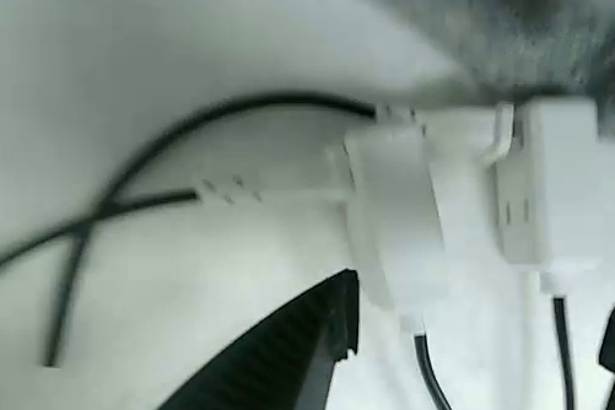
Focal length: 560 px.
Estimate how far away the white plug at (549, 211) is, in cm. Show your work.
Actual size ≈ 6.3 cm
Edges: (545, 98), (552, 293)
Size in pixels = √((552 - 545)² + (293 - 98)²) = 195 px
Depth = focal length · actual size / size in pixels = 560 · 6.3 / 195 = 18.1 cm
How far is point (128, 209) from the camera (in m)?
0.159
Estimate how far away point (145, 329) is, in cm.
15.7
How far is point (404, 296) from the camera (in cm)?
16.1
